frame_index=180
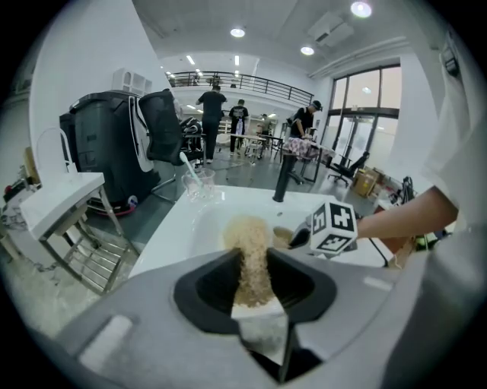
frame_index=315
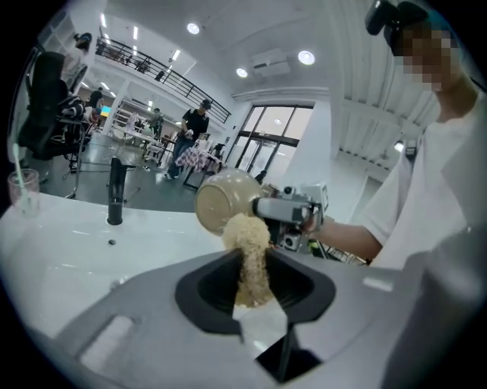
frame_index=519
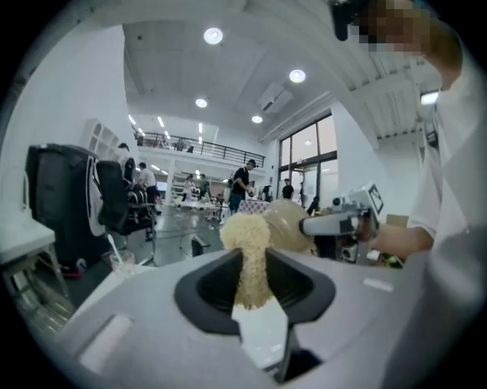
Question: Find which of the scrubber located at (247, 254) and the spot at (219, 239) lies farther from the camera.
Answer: the spot at (219, 239)

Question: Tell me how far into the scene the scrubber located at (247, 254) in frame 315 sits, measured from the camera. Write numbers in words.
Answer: ten centimetres

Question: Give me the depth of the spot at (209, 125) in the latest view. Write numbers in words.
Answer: five hundred sixty centimetres

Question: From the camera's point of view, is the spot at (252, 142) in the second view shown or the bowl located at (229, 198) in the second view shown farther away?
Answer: the spot at (252, 142) in the second view shown

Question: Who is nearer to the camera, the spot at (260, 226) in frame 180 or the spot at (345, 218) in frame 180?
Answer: the spot at (260, 226) in frame 180

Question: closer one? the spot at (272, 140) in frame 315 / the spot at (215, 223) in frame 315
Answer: the spot at (215, 223) in frame 315

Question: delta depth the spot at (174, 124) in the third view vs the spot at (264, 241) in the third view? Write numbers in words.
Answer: five hundred sixteen centimetres

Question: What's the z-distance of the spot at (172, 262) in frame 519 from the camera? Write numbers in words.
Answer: one hundred five centimetres

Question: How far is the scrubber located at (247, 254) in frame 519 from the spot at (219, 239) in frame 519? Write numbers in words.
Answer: two hundred seventeen centimetres

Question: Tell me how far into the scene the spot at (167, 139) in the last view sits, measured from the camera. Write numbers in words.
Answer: five hundred fifteen centimetres

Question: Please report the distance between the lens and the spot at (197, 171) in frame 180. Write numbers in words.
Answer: thirty-seven centimetres

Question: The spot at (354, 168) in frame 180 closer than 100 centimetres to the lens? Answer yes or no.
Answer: no

